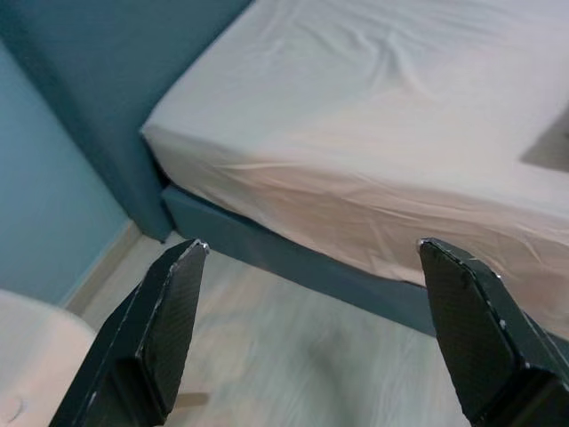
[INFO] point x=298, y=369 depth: 30.4 inches
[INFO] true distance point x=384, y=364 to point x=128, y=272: 25.7 inches
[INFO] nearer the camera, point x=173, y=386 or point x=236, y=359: point x=173, y=386
